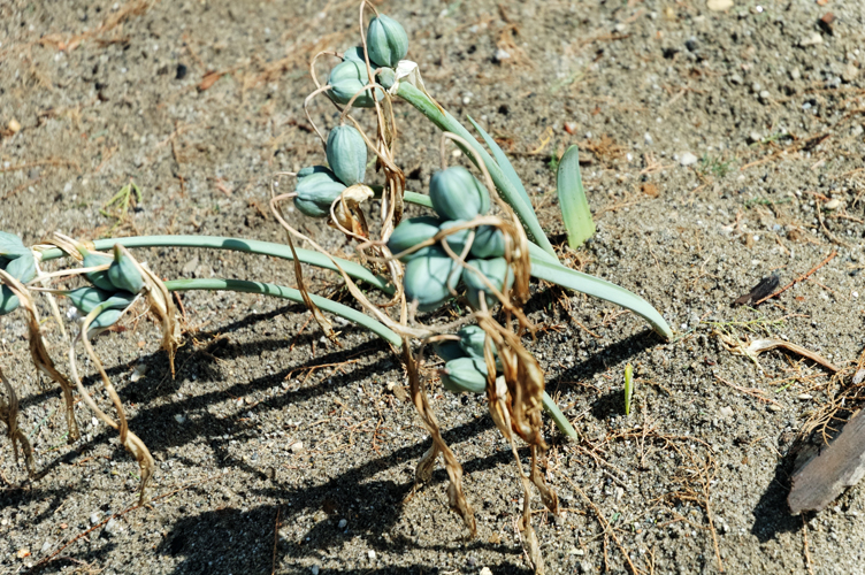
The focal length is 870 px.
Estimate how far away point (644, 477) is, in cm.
49.1
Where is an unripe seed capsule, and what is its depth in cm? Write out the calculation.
Position in the image: (430, 278)
Endpoints: (418, 308), (446, 254)
Apparent span = sqrt((446 - 418)^2 + (308 - 254)^2) = 61 px
True span: about 2.5 cm
Depth = focal length * true span / apparent span = 870 * 2.5 / 61 = 35.7 cm
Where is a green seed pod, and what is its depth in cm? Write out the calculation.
Position in the image: (97, 298)
Endpoints: (64, 294), (134, 299)
Apparent span = sqrt((134 - 64)^2 + (299 - 294)^2) = 70 px
True span: about 3.2 cm
Depth = focal length * true span / apparent span = 870 * 3.2 / 70 = 39.8 cm
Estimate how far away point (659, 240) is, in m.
0.572
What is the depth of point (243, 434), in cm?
56.1
